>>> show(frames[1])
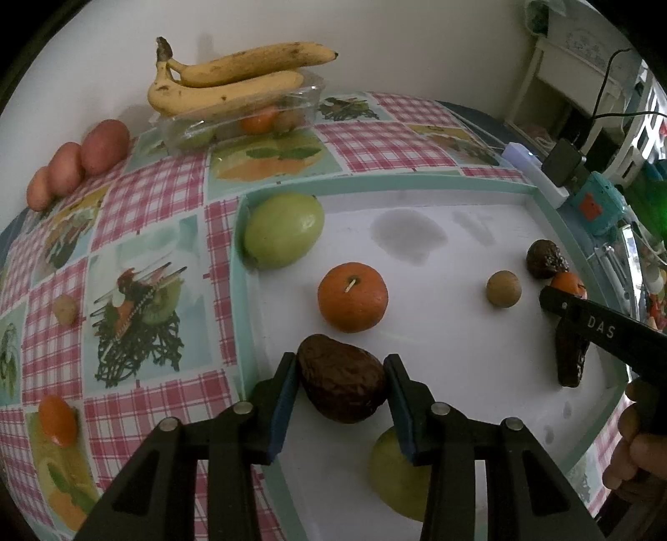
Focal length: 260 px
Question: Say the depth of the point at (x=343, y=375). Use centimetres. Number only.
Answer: 9.8

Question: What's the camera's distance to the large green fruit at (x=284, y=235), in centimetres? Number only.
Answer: 12.9

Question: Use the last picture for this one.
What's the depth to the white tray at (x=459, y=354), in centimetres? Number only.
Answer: 14.0

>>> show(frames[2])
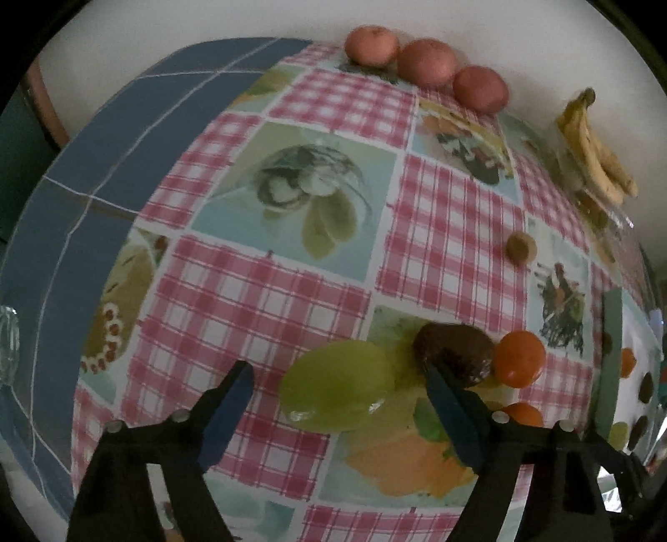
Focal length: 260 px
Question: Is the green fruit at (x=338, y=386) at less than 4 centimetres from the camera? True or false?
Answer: false

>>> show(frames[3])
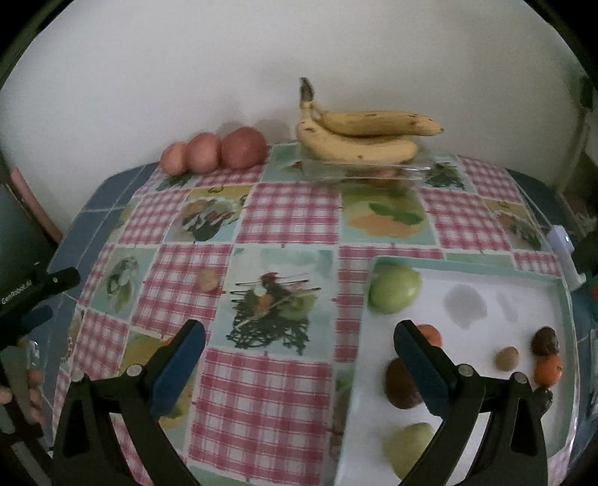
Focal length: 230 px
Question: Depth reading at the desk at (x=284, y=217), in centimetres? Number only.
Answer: 28.7

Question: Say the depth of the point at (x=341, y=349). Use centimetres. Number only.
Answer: 19.4

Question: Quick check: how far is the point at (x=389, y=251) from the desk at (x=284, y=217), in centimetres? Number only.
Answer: 13.4

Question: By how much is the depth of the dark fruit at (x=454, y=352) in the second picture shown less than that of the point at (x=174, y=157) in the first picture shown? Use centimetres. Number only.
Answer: 9.9

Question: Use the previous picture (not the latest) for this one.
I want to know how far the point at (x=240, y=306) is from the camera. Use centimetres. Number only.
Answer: 13.2

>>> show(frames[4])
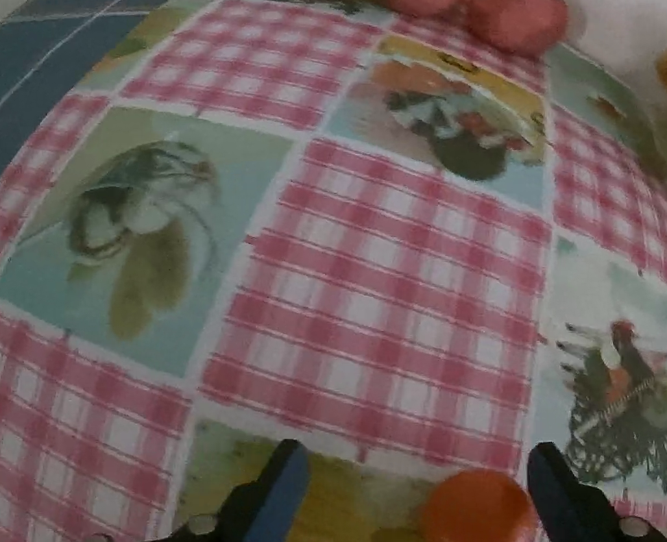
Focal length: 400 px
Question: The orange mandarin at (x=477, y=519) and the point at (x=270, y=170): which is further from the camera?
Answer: point at (x=270, y=170)

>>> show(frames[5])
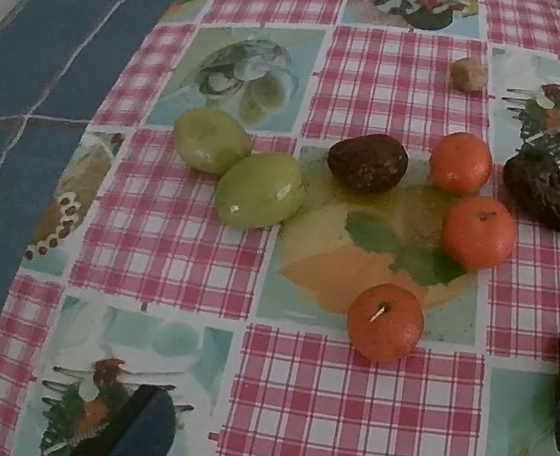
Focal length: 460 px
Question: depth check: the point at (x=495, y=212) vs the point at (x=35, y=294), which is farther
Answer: point at (x=35, y=294)

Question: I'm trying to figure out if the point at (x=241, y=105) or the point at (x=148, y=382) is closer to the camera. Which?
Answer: point at (x=148, y=382)

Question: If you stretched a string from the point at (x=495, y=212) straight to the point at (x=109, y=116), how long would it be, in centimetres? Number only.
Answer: 28.8

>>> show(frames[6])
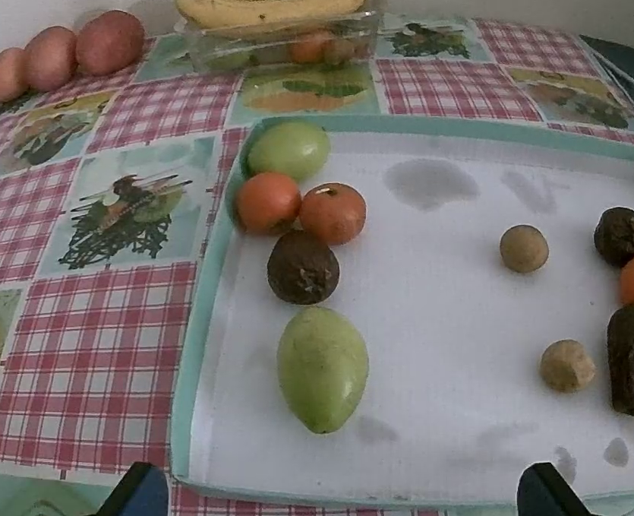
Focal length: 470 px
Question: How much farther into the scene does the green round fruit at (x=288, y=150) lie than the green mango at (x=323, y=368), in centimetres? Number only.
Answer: 9.5

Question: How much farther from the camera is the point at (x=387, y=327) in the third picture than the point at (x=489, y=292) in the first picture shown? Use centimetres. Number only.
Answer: 4.1

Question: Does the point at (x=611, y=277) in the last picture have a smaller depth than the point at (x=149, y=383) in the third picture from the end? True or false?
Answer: false

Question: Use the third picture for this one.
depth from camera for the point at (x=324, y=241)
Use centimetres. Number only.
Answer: 25.9

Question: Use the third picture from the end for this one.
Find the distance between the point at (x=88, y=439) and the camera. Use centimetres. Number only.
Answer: 11.8

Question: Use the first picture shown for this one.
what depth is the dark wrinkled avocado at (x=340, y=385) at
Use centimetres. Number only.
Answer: 9.7

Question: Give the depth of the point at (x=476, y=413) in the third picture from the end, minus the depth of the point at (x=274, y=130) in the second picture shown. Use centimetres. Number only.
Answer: -3.8

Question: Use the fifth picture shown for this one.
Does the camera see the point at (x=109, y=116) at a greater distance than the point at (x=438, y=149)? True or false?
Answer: true

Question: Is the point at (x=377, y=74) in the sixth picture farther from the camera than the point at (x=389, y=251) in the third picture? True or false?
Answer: true

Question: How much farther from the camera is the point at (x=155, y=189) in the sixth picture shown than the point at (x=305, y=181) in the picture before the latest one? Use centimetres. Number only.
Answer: 6.2

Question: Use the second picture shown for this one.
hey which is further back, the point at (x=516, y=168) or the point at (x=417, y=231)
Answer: point at (x=516, y=168)

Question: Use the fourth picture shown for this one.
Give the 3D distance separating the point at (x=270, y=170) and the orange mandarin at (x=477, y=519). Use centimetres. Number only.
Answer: 15.8

